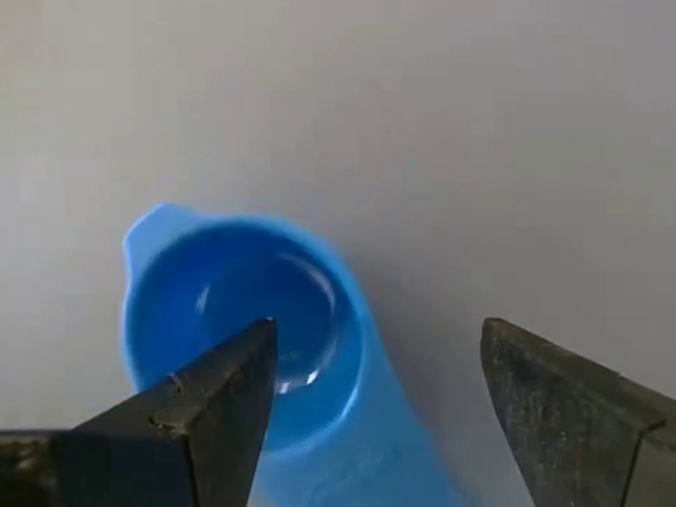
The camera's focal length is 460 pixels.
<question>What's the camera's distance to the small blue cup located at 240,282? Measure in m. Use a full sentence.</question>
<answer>Relative to the camera, the small blue cup located at 240,282 sits at a depth of 0.143 m.</answer>
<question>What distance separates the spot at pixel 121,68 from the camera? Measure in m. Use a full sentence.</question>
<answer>The camera is separated from the spot at pixel 121,68 by 0.154 m.</answer>
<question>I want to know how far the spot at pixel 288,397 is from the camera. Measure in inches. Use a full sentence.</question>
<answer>The distance from the camera to the spot at pixel 288,397 is 5.6 in.</answer>
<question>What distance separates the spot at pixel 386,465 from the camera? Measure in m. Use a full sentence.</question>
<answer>Looking through the camera, the spot at pixel 386,465 is about 0.137 m away.</answer>
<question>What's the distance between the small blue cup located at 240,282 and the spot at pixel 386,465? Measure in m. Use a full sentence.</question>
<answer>The Euclidean distance from the small blue cup located at 240,282 to the spot at pixel 386,465 measures 0.072 m.</answer>
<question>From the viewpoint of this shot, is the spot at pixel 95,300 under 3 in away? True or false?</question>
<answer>False.</answer>
